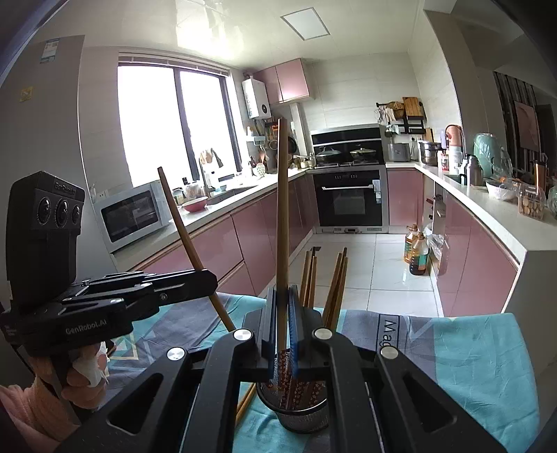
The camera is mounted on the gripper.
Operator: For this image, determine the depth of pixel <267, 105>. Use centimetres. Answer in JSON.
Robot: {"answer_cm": 233}
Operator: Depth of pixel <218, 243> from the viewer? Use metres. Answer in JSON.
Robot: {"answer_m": 1.15}
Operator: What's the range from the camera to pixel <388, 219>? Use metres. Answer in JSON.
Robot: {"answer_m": 2.15}
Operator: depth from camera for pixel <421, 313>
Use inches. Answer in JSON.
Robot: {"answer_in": 44}
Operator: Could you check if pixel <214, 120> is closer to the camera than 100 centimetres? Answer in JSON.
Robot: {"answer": false}
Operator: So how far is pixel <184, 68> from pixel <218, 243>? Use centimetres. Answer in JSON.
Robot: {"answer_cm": 182}
